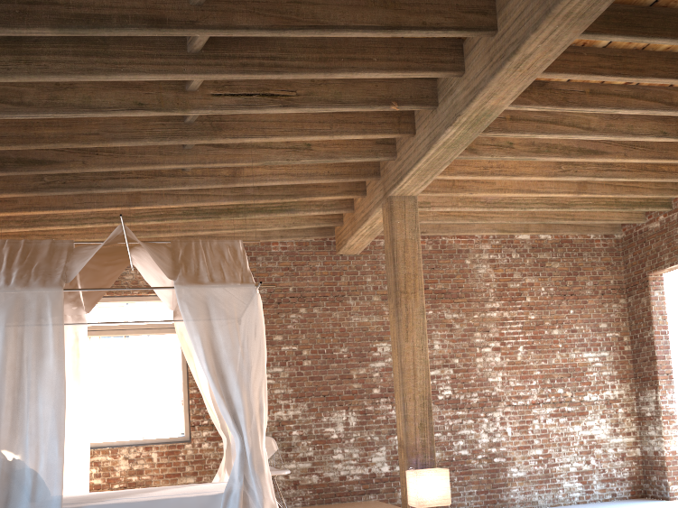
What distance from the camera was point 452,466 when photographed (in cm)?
997

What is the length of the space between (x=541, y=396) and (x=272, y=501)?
5.47 meters

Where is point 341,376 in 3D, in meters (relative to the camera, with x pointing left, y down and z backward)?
(-0.04, 1.54, -9.95)

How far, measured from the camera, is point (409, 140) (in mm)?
7121

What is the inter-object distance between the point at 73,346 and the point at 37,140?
229cm

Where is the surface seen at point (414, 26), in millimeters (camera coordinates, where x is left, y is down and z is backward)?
(-468, -1397, -5141)

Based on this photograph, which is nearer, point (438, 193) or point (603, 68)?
point (603, 68)

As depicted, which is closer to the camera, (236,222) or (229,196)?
(229,196)

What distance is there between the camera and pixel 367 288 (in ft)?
33.7

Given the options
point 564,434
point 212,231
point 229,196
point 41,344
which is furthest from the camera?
point 564,434

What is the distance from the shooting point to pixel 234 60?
18.0 ft

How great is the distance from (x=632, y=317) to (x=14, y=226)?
309 inches

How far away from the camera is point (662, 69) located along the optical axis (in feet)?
20.3

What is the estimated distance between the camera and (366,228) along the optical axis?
898 cm

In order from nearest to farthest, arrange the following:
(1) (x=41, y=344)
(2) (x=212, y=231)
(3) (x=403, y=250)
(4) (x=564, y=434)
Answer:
(1) (x=41, y=344)
(3) (x=403, y=250)
(2) (x=212, y=231)
(4) (x=564, y=434)

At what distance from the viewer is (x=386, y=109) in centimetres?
633

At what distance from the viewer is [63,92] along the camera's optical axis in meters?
5.79

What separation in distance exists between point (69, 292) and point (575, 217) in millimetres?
6349

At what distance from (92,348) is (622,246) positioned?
7208mm

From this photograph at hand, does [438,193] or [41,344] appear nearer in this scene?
[41,344]

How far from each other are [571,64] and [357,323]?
4.93m

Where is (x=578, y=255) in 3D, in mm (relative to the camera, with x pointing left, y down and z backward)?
(-3323, 23, -11018)

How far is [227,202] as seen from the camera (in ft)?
27.2
